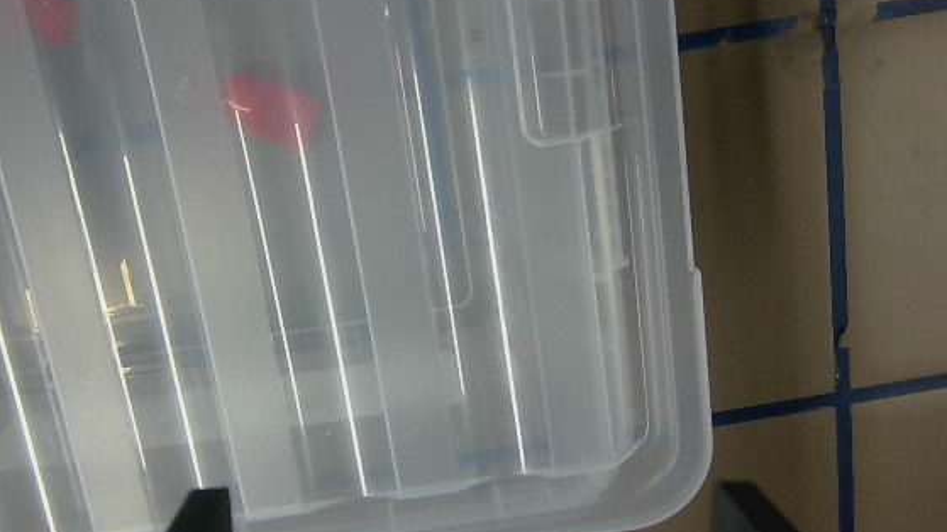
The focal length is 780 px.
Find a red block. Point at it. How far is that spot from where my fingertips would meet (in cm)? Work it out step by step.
Where the fingertips would meet: pixel (468, 507), depth ≈ 16.0 cm
Red block: pixel (271, 109), depth ≈ 38.1 cm
Ahead = object depth - fingertip depth = 38.1 - 16.0 = 22.1 cm
Right of the fingertips ≈ -8.1 cm
Down from the fingertips ≈ -11.1 cm
Distance = sqrt(ahead^2 + right^2 + down^2) = sqrt(22.1^2 + (-8.1)^2 + (-11.1)^2) = 26.0 cm
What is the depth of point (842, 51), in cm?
45.7
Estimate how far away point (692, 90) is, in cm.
45.9
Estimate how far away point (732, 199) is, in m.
0.473
